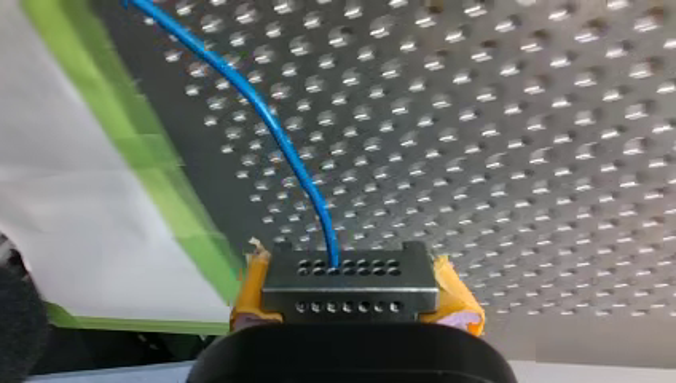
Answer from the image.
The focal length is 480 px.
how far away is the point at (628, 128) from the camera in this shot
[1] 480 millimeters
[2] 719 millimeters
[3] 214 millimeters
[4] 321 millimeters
3
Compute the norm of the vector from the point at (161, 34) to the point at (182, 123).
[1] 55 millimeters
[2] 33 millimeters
1
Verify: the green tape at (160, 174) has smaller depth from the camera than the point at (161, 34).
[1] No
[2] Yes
1
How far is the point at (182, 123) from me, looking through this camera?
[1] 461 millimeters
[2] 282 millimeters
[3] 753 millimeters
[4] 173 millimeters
2
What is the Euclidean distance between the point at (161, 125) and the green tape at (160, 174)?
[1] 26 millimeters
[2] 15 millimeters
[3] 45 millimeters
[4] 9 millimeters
3
